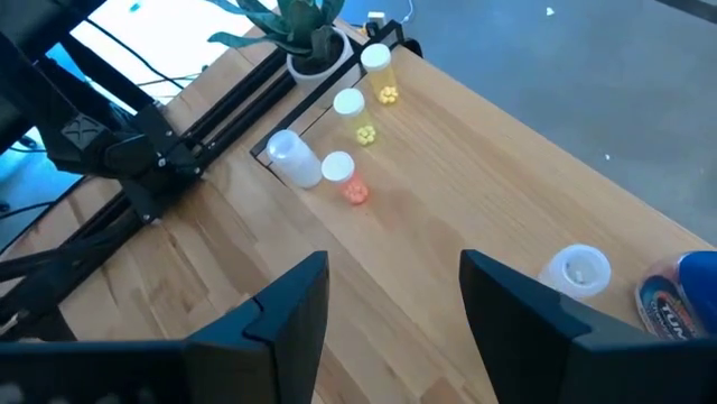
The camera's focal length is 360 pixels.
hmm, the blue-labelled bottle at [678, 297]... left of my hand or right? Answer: I'd say right.
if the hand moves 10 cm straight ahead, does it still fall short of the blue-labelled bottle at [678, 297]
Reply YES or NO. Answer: NO.
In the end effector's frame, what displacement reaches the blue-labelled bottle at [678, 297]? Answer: Move 16.6 cm right, 6.6 cm down and 7.6 cm forward.
